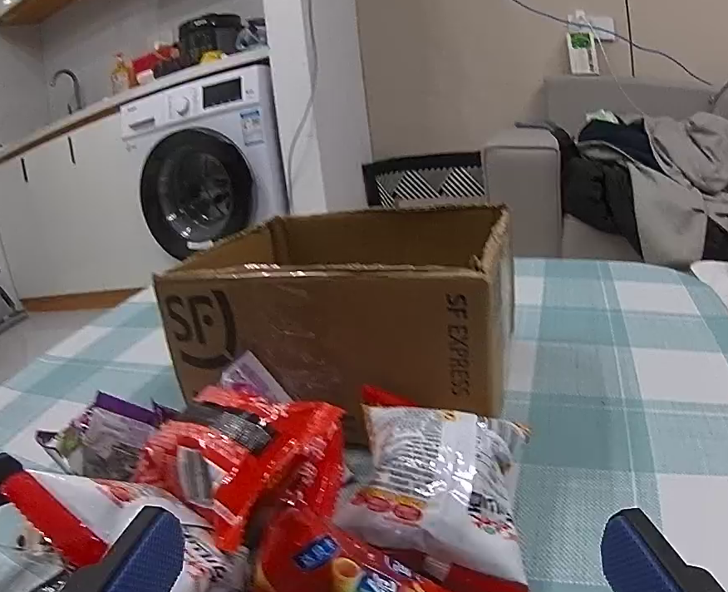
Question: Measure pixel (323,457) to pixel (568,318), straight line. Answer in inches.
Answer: About 11.2 inches.

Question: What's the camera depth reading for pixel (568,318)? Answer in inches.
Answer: About 15.7 inches.

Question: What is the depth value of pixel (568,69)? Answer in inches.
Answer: About 65.1 inches.

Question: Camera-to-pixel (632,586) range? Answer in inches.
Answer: About 3.0 inches.

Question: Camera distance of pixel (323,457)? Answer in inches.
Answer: About 7.3 inches.

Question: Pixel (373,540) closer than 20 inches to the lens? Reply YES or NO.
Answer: YES.

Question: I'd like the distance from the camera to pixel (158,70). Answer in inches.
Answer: About 67.2 inches.

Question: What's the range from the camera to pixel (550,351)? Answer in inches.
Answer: About 13.8 inches.

